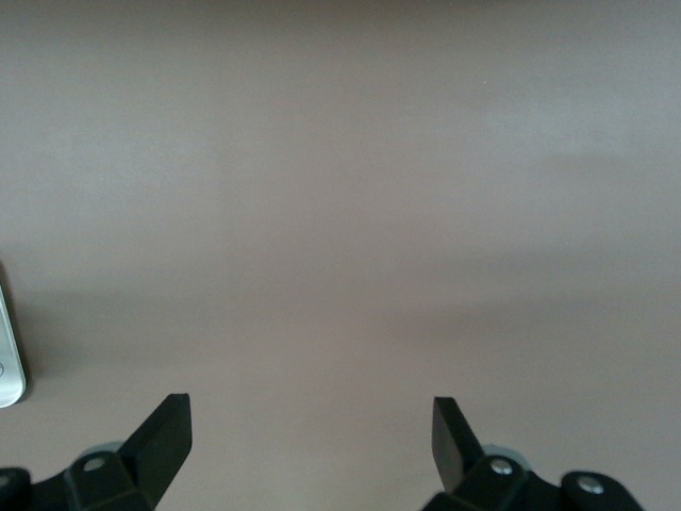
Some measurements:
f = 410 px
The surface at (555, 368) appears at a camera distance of 59.3 centimetres.
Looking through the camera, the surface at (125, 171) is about 52.5 centimetres away.
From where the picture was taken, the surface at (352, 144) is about 53.2 centimetres away.
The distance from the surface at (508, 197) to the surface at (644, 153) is 19.4 centimetres.
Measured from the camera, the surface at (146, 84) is 51.0 centimetres away.
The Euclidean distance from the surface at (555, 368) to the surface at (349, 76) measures 49.9 centimetres.
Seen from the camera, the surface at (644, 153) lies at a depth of 55.1 centimetres.
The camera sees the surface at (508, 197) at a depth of 55.2 centimetres.
